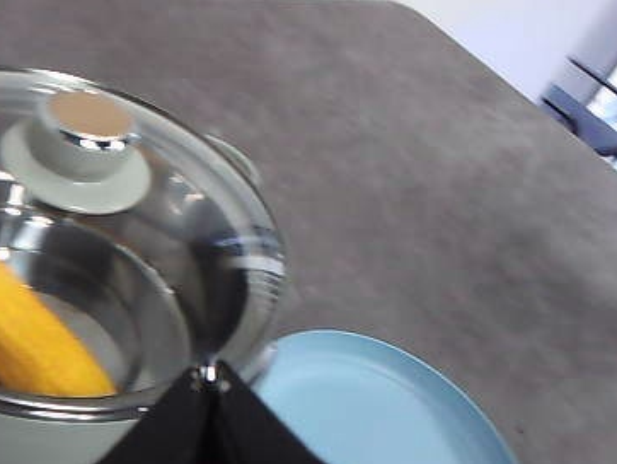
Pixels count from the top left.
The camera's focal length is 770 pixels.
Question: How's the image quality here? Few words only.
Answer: Somewhat blurry, soft focus

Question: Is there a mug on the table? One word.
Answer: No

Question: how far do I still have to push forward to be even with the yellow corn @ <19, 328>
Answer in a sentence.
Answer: I'd say 22.0 cm.

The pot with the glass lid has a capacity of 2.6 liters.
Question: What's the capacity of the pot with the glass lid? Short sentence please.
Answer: The pot's capacity is 2.6 liters.

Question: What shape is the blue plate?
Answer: The blue plate is round.

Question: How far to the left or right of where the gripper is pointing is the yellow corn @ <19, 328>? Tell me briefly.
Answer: Approximately 9.2 cm to the left.

